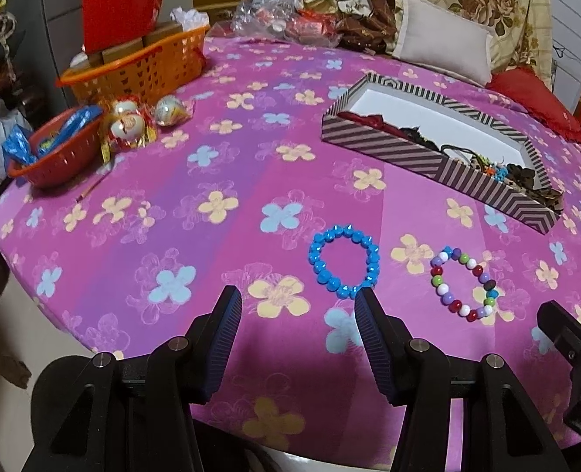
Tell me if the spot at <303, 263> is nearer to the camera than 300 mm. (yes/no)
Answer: Yes.
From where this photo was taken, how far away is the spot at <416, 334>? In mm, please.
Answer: 170 mm.
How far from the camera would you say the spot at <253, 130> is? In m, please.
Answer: 0.331 m.
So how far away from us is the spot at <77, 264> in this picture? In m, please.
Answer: 0.201 m.
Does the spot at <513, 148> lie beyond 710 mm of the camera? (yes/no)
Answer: No.
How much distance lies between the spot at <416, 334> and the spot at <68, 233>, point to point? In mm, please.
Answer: 351 mm.
